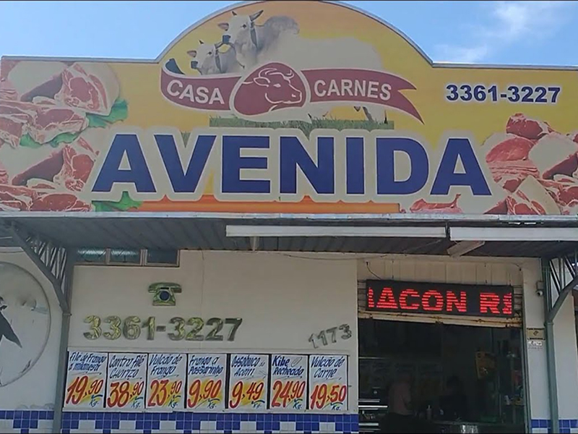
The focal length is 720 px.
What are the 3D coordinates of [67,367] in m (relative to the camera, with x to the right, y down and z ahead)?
(-3.08, 2.09, 9.96)

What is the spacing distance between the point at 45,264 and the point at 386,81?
201 inches

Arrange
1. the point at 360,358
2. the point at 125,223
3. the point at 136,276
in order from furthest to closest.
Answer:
the point at 360,358 → the point at 136,276 → the point at 125,223

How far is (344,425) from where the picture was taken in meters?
9.98

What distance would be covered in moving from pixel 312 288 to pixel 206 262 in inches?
62.2

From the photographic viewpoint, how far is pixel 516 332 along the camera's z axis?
10.9 m

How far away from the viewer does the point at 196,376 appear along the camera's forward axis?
10.0 metres

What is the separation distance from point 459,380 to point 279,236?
6.02 meters

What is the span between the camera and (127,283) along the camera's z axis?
10258 millimetres

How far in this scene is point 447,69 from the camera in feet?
30.7

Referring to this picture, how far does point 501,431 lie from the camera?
9.98 metres

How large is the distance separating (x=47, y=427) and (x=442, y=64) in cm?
721

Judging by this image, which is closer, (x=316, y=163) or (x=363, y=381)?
(x=316, y=163)

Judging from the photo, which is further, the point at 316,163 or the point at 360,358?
the point at 360,358

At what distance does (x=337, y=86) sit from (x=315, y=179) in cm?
129

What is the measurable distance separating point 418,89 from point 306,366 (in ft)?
13.5

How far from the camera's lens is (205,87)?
29.9ft

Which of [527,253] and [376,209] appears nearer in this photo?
[376,209]

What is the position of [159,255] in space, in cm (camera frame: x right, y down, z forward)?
(-188, 56, 1041)

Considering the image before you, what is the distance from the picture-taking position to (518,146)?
29.9 ft

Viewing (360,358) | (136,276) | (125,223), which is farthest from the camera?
(360,358)

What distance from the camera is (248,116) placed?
9.02m

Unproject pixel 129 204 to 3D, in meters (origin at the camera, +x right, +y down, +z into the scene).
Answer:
(-1.92, -0.15, 8.66)
